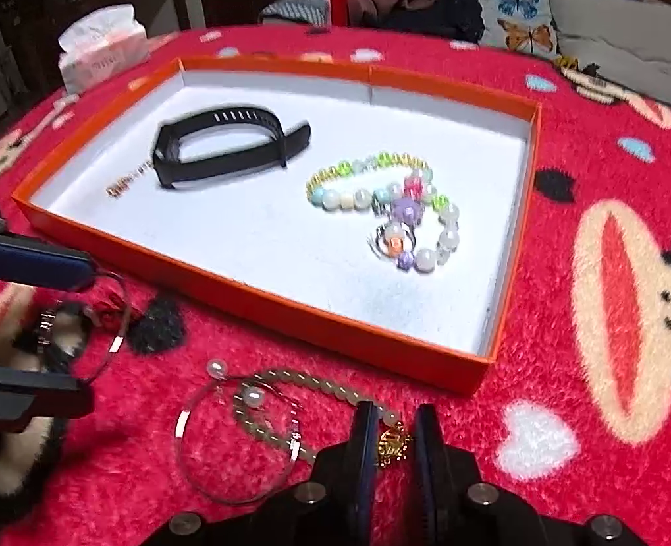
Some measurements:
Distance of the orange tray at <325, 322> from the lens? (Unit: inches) Around 5.3 in.
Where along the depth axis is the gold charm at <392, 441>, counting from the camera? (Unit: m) Around 0.132 m.
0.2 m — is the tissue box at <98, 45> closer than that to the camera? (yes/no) No.
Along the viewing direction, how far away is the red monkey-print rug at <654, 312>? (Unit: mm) Around 151 mm.
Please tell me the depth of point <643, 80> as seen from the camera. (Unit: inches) Around 43.3 in.
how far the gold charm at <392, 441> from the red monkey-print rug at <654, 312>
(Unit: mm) Around 142 mm.
